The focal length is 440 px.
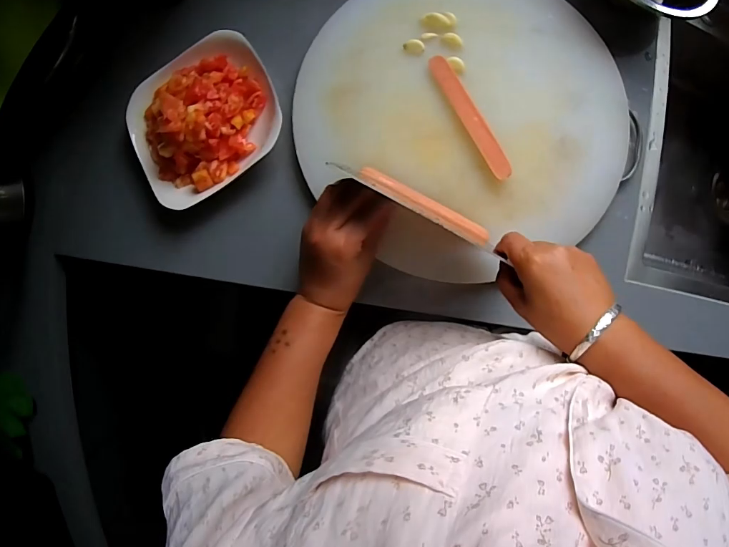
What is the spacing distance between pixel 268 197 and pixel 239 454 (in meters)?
0.292

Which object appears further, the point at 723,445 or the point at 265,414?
the point at 265,414

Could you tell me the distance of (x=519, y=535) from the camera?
0.506ft

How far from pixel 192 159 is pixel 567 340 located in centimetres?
42.5

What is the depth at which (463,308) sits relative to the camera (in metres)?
0.584

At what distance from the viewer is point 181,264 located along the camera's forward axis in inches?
20.66

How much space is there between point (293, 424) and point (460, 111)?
35.0 cm

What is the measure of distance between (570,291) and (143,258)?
0.496 metres

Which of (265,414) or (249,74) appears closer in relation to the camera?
(265,414)

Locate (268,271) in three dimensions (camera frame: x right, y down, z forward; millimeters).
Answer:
(-115, -3, 519)

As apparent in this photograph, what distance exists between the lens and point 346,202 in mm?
408

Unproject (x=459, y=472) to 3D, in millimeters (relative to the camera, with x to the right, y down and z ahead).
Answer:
(44, 96, 194)

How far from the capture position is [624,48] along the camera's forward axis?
0.432 meters

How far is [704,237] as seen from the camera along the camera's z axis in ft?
2.114

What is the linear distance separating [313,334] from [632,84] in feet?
1.570

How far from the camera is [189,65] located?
45.6 centimetres

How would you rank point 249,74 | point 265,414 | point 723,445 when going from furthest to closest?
point 249,74 → point 265,414 → point 723,445

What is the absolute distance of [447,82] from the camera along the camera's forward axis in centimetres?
43.0

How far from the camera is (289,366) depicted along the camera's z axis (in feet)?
1.309

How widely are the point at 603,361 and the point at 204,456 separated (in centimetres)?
32.6

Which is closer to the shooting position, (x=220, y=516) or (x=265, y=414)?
(x=220, y=516)

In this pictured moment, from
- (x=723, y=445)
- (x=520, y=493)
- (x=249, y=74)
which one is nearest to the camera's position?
(x=520, y=493)

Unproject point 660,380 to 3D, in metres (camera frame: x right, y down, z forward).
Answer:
(0.225, 0.080, 0.276)
